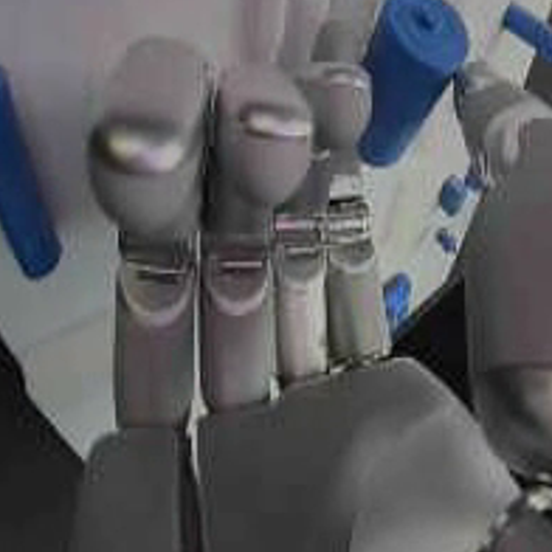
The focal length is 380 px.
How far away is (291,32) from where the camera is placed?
121 mm

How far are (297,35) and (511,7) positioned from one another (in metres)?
0.15

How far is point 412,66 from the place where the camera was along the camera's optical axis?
0.10m

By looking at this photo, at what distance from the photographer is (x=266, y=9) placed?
111 mm

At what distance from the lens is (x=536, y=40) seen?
0.16 metres

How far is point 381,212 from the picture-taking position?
233mm

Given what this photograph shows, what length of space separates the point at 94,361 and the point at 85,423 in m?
0.04

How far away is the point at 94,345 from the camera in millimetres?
167

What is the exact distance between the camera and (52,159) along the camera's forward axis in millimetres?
108

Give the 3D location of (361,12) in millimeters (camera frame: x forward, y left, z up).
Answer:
(127, -30, 80)

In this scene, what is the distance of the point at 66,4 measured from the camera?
0.08 metres

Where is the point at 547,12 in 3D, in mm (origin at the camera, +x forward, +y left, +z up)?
(211, -209, 159)

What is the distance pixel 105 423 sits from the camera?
0.20 m

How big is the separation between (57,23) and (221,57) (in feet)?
0.17

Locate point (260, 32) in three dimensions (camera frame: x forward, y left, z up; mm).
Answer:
(115, 8, 63)
